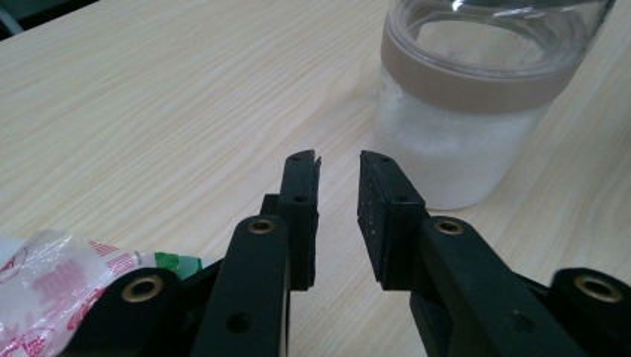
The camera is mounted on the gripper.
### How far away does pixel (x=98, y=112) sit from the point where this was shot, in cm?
approx. 26.3 centimeters

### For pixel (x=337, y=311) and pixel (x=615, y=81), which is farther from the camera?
pixel (x=615, y=81)

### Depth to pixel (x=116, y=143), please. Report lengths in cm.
approx. 24.0 centimeters

